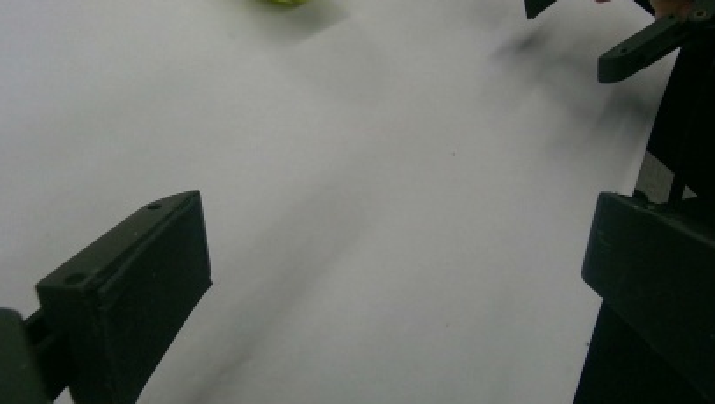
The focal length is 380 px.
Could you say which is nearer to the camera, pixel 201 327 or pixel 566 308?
pixel 201 327

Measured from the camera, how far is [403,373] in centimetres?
15.9

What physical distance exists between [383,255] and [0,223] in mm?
148

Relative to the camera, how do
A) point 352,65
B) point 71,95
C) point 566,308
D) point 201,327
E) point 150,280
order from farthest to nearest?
point 352,65, point 566,308, point 71,95, point 201,327, point 150,280

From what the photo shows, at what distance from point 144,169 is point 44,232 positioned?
0.136ft

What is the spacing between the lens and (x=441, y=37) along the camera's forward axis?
27.3cm

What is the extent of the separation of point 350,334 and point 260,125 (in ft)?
0.35

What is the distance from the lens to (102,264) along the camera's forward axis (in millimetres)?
61

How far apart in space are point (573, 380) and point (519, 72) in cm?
21.0

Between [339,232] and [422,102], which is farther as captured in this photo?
[422,102]

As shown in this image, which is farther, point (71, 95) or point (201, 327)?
point (71, 95)

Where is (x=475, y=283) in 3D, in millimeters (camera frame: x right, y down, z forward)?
(58, 41, 190)

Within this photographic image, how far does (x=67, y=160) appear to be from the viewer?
0.496 feet

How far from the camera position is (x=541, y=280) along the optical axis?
205 mm

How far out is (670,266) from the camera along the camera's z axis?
0.243 ft

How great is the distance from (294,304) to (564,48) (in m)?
0.32

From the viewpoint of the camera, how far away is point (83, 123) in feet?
0.52

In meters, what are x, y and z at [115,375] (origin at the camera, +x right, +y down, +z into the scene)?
(-0.039, 0.028, 0.061)

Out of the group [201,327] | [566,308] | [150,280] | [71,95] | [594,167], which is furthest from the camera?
[594,167]

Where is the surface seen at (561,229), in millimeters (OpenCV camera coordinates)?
(121, 16, 227)

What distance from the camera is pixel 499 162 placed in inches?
9.26

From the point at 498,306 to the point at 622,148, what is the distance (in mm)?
187

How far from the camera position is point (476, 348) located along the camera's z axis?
0.575 feet
